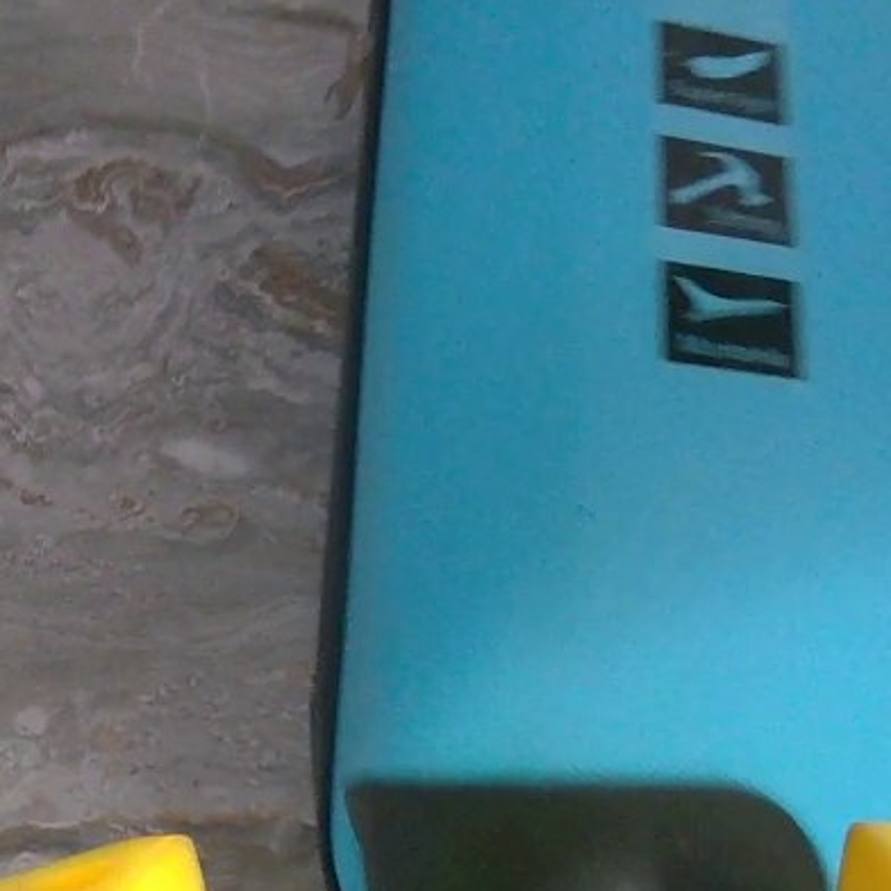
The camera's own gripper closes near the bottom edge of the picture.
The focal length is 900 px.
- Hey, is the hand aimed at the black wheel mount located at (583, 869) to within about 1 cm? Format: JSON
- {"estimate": false}
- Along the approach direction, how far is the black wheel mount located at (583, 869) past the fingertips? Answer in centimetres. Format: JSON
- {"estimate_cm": 2.8}
